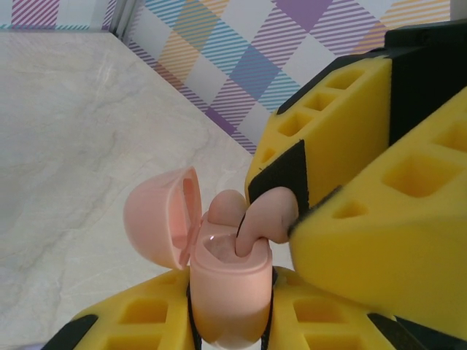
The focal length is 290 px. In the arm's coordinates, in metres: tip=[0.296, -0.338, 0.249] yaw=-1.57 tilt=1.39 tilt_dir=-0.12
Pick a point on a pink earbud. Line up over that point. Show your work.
Pink earbud: at (266, 216)
Spot straight below the gripper: (231, 284)
Error right in the image ≈ -0.009 m, ignoring height (the point only appears right of the landing spot because of the viewpoint)
Error up in the image ≈ -0.001 m
Image right, in the arm's axes = (cos(yaw), sin(yaw)) = (cos(-1.57), sin(-1.57)) = (0.001, -1.000)
Image up, in the arm's axes = (-sin(yaw), cos(yaw)) = (1.000, 0.001)
Move = error right * image right + error up * image up = -0.009 * (0.001, -1.000) + (-0.001) * (1.000, 0.001) = (-0.001, 0.009) m
Goal = tip + move = (0.296, -0.338) + (-0.001, 0.009) = (0.295, -0.329) m
Length of the move = sqrt((-0.001)^2 + 0.009^2) = 0.009 m
Already lined up (within 0.02 m)? 0.009 < 0.02, so yes
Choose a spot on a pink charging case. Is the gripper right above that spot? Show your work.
Pink charging case: at (227, 288)
Spot straight below the gripper: (231, 284)
Error right in the image ≈ -0.016 m
Error up in the image ≈ -0.018 m
Image right, in the arm's axes = (cos(yaw), sin(yaw)) = (cos(-1.57), sin(-1.57)) = (0.001, -1.000)
Image up, in the arm's axes = (-sin(yaw), cos(yaw)) = (1.000, 0.001)
Move = error right * image right + error up * image up = -0.016 * (0.001, -1.000) + (-0.018) * (1.000, 0.001) = (-0.018, 0.016) m
Goal = tip + move = (0.296, -0.338) + (-0.018, 0.016) = (0.278, -0.322) m
Length of the move = sqrt((-0.018)^2 + 0.016^2) = 0.024 m
Lined up (within 0.02 m)? 0.024 >= 0.02, so no
